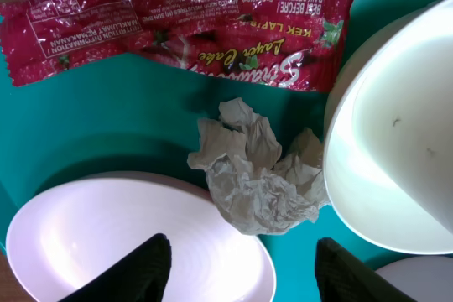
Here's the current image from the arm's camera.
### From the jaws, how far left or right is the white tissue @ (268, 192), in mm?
Right by 12 millimeters.

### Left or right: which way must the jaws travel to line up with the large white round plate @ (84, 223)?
Left.

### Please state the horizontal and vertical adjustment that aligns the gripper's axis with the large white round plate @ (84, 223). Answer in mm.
Left by 113 millimeters and down by 58 millimeters.

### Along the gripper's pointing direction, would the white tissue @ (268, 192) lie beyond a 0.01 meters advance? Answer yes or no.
Yes.

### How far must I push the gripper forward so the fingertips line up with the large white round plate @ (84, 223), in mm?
79 millimeters.

